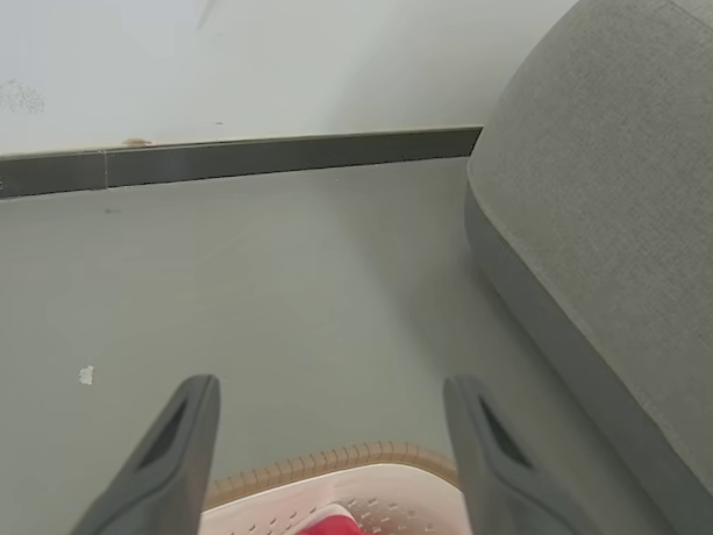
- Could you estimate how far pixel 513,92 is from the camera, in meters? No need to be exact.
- 0.52 meters.
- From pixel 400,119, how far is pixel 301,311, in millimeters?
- 320 millimeters.
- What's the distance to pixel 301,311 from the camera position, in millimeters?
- 558 millimeters.
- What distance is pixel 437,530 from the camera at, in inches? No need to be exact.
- 12 inches.
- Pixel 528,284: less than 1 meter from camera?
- Yep.
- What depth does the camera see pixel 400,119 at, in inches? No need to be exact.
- 29 inches.
